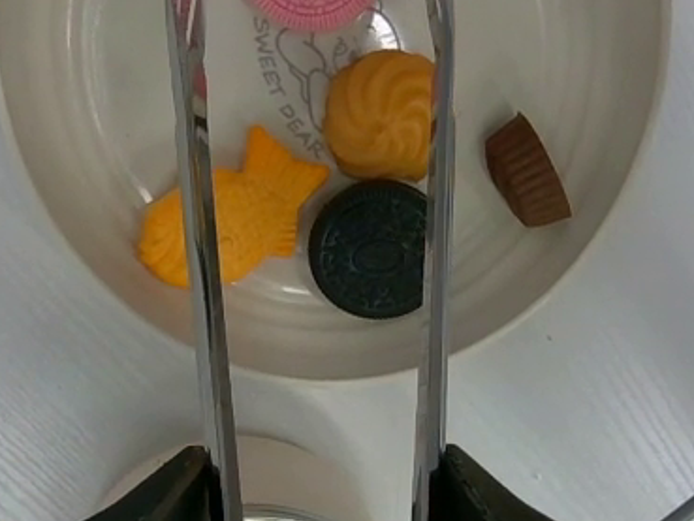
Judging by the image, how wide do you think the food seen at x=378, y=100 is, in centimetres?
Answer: It measures about 3.3 cm.
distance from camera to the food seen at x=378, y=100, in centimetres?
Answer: It's roughly 22.6 cm from the lens.
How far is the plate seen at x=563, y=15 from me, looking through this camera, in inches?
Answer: 9.3 in from the camera.
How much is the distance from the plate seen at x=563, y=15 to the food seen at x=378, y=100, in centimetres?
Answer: They're about 6.9 cm apart.
